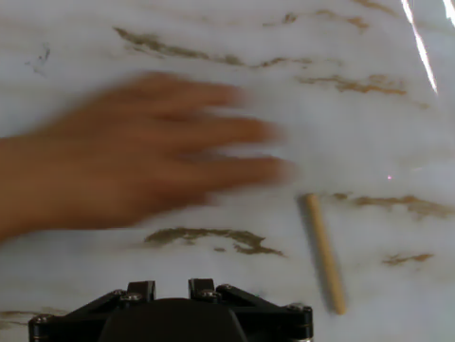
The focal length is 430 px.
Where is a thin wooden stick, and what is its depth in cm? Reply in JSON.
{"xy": [324, 248], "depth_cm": 34.4}
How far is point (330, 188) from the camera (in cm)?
34.0
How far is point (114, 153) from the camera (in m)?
0.23
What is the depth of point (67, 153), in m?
0.23
